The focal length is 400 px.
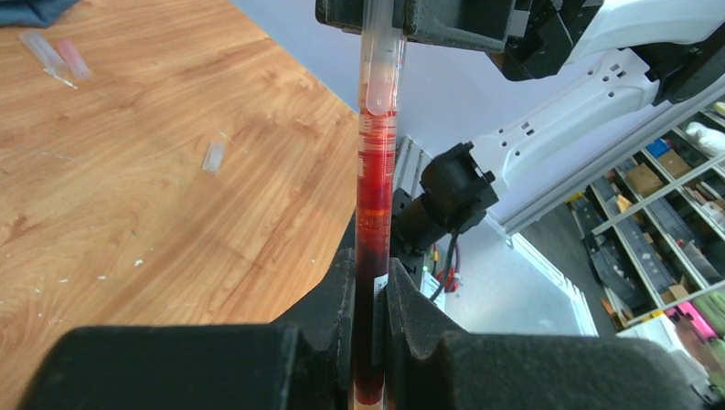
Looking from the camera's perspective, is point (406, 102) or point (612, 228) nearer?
point (406, 102)

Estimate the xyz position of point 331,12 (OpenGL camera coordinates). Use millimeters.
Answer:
(-6, 39, -81)

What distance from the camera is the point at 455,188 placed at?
44.7cm

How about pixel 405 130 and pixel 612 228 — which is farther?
pixel 612 228

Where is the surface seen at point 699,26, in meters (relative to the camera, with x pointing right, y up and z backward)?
(0.286, 0.152, -0.326)

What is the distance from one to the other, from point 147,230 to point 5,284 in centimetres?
9.2

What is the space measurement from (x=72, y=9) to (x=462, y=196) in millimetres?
448

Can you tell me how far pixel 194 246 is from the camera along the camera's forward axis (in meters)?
0.330

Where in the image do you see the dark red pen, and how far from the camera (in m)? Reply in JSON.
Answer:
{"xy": [375, 227], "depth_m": 0.108}

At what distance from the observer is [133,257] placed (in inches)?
11.46

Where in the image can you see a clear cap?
(381,77)

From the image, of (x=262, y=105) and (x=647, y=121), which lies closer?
(x=262, y=105)

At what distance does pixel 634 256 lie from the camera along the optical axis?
13.187 feet

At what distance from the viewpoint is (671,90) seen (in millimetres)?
383

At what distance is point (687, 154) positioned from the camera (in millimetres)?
4133

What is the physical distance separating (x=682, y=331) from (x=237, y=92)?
4.097 meters

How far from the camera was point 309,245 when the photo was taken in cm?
42.0

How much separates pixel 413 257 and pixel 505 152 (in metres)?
0.176

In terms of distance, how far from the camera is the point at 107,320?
0.255 metres
